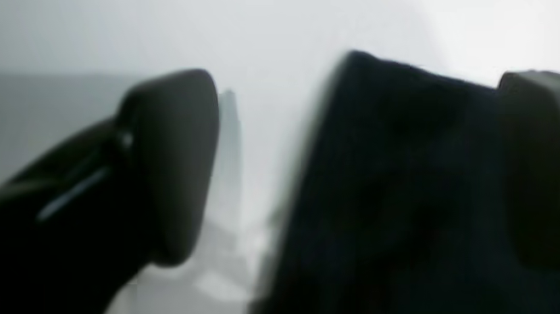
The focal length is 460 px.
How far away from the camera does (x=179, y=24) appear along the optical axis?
0.135 meters

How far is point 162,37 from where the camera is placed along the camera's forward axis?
0.447 feet

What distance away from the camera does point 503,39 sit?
12.4 centimetres

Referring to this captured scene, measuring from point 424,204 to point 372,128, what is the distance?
0.026m

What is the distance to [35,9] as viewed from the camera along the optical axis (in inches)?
5.49

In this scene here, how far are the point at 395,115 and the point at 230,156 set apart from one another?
0.048m

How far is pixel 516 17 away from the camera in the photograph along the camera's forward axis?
123 mm

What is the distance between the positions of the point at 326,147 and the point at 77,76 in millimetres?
72

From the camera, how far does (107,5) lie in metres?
0.137

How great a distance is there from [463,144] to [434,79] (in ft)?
0.067

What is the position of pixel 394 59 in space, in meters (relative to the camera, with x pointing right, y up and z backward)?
(0.033, 0.028, -0.129)

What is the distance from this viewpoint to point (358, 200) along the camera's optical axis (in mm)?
133

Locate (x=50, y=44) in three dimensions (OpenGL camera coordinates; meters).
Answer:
(-0.063, 0.032, -0.140)

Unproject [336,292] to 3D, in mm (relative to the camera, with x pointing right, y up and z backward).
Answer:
(17, -38, -136)

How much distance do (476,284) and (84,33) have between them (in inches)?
5.23

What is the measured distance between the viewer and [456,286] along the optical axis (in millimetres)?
132

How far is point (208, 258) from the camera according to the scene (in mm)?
141
